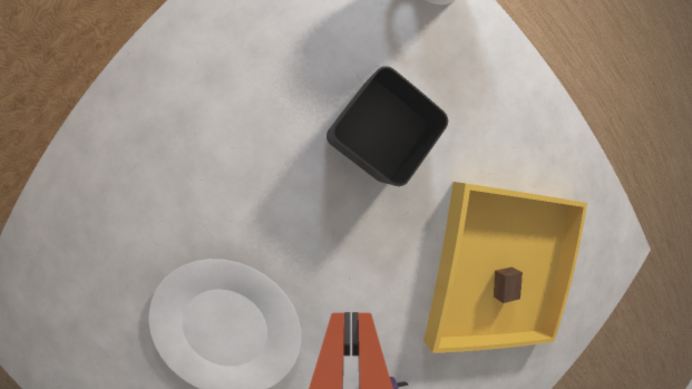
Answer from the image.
The camera's distance to the plate near <224, 327> comes out to 40.0 cm.
As far as I can tell, the tray near <498, 246> is 44.7 cm from the camera.
The camera's distance to the bin near <388, 127> comes out to 40.8 cm.
Relative to the camera, the block near <507, 284> sits at a depth of 42.5 cm.
Seen from the camera, the point at <403, 11> lies at a depth of 39.9 cm.
In this image, the depth of the point at <583, 339> is roughly 50.5 cm.
